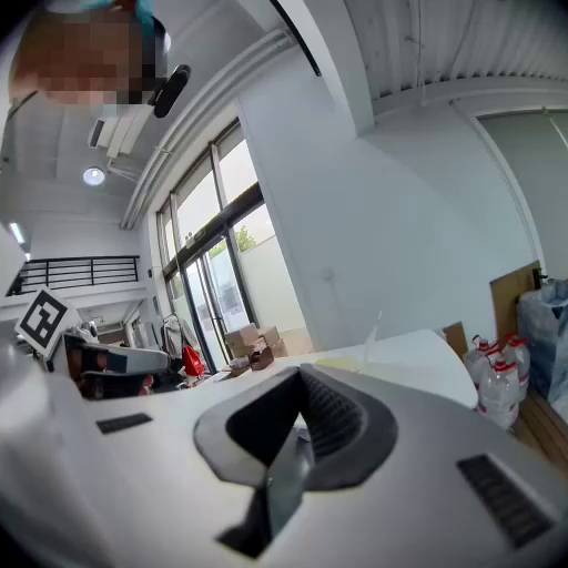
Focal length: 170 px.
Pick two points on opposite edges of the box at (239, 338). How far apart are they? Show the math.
True span ≈ 31.2 cm
Edge pixels: (227, 344), (256, 332)
Span in the image = √((256 - 227)² + (344 - 332)²) = 31 px
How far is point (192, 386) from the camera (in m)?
2.42
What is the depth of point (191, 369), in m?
2.47
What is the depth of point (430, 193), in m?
1.09
